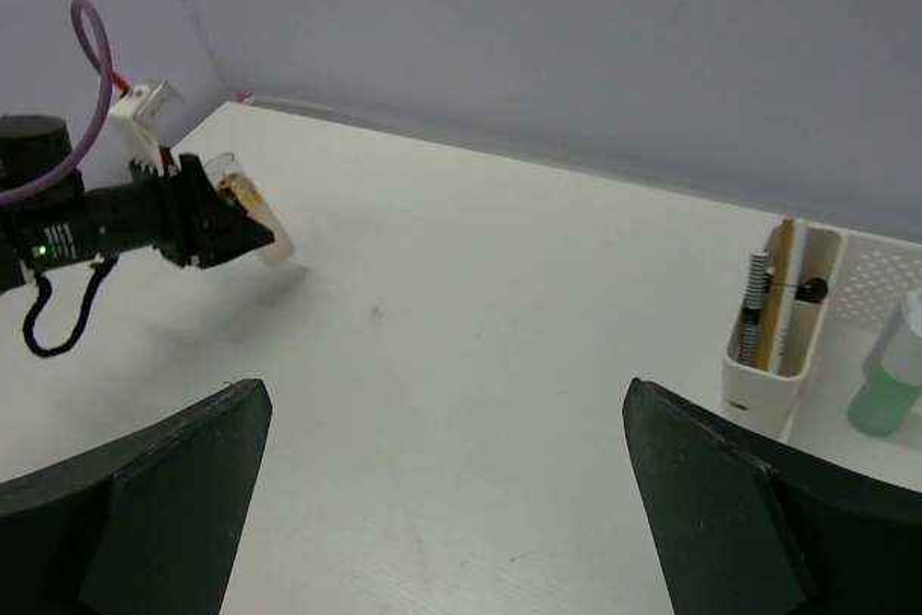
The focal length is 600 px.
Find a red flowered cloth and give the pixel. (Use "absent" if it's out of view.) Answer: absent
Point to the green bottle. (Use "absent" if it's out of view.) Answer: x=884, y=396
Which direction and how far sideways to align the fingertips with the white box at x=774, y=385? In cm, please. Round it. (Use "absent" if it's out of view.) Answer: right by 19 cm
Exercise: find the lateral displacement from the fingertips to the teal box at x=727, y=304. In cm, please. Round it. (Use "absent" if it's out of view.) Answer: absent
